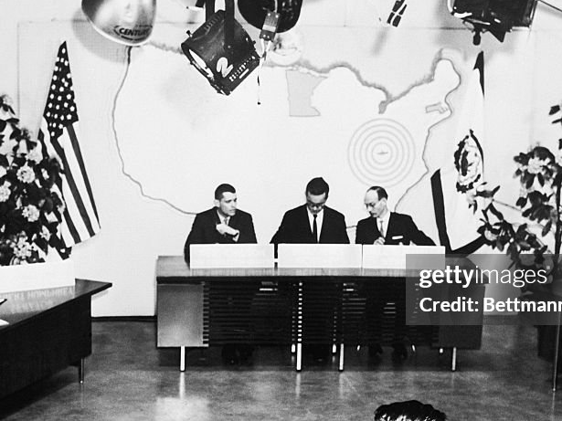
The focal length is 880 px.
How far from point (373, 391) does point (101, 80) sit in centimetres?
387

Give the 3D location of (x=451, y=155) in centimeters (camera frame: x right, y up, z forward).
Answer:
(165, 53, 843)

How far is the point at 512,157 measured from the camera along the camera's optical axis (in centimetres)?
846

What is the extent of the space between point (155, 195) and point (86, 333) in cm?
211

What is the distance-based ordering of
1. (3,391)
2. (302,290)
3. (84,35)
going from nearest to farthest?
(3,391) → (302,290) → (84,35)

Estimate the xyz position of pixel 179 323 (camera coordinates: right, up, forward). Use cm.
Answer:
(-78, -87, 685)

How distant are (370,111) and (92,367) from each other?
136 inches

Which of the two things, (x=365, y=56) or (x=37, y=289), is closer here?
(x=37, y=289)

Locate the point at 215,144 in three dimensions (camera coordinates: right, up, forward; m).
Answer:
(-0.62, 0.62, 8.32)

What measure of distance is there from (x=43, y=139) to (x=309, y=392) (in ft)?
11.7

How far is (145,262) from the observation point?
8462 mm

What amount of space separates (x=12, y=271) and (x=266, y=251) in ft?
6.34

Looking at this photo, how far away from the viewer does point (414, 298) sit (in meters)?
6.90

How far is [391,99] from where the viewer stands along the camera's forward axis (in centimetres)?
835

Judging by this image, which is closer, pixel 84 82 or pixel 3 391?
pixel 3 391

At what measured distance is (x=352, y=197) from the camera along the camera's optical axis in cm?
844

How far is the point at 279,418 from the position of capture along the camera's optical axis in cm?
588

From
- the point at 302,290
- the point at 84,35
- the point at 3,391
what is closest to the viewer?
the point at 3,391

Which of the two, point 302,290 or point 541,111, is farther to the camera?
point 541,111

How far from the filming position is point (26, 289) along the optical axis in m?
6.31

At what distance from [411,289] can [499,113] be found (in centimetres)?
241

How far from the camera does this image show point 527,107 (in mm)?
8386

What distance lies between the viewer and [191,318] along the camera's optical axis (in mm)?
6850
